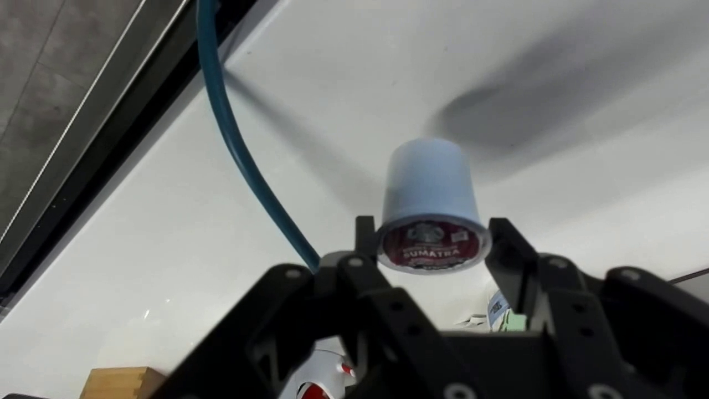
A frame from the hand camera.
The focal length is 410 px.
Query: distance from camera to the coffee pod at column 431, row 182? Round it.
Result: ~6 inches.
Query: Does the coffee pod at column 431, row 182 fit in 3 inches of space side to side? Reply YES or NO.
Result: YES.
